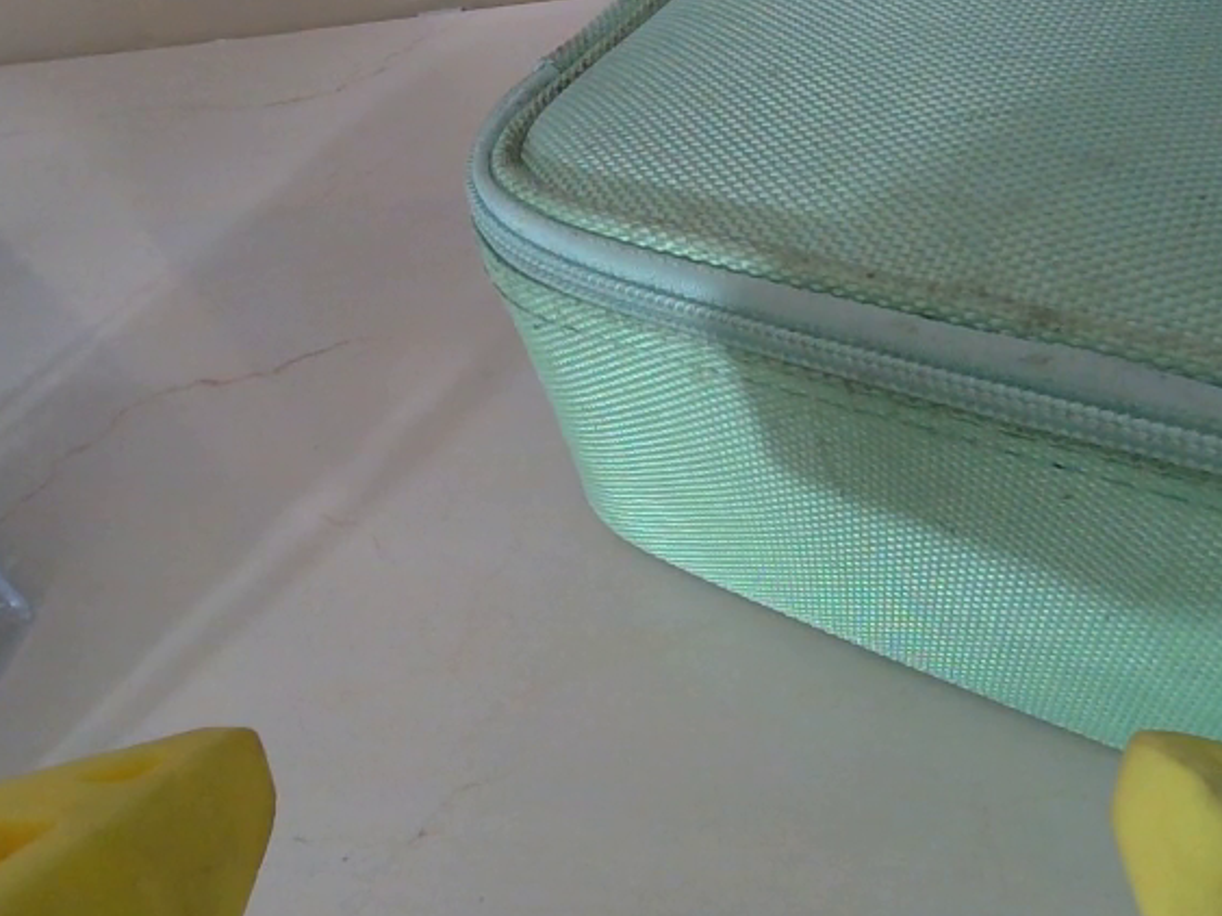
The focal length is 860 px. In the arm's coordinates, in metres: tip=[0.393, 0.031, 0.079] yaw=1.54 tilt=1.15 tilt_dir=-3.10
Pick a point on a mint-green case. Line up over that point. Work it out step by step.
Mint-green case: pixel (936, 285)
Going straight down, the gripper lands at: (750, 906)
Gap right in the image ≈ 0.033 m
Gap up in the image ≈ 0.051 m
Image right, in the arm's axes = (cos(yaw), sin(yaw)) = (cos(1.54), sin(1.54)) = (0.031, 1.000)
Image up, in the arm's axes = (-sin(yaw), cos(yaw)) = (-1.000, 0.031)
Move = gap right · image right + gap up · image up = 0.033 · (0.031, 1.000) + 0.051 · (-1.000, 0.031) = (-0.050, 0.035) m
New position = tip + move = (0.393, 0.031) + (-0.050, 0.035) = (0.343, 0.066) m
Distance to move = √((-0.050)² + 0.035²) = 0.061 m
Lined up already (within 0.02 m)? 0.061 ≥ 0.02, so no
